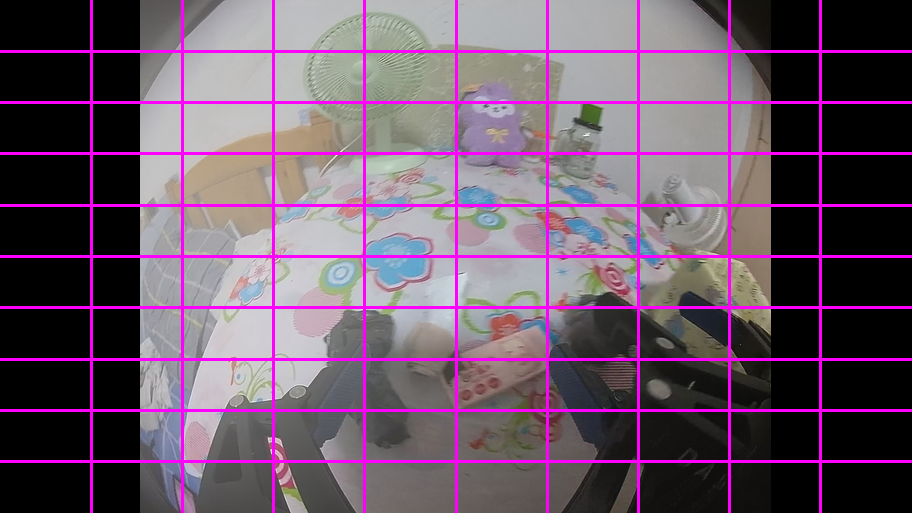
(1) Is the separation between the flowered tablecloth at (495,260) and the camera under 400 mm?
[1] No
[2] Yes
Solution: [2] Yes
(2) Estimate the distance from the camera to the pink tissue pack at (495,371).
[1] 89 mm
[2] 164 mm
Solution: [2] 164 mm
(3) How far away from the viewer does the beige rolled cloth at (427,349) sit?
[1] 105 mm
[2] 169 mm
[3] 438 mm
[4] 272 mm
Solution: [2] 169 mm
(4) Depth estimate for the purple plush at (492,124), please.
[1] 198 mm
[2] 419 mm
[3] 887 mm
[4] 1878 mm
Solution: [2] 419 mm
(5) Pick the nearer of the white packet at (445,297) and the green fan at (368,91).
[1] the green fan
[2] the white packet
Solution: [2] the white packet
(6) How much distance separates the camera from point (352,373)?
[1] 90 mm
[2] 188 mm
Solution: [1] 90 mm
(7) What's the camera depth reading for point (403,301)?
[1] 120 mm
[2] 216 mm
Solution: [2] 216 mm
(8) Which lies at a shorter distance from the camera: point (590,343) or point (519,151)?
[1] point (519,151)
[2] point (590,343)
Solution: [2] point (590,343)
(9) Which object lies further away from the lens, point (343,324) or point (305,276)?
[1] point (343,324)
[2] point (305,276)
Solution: [2] point (305,276)
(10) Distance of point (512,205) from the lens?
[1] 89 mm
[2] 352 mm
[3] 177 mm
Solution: [2] 352 mm
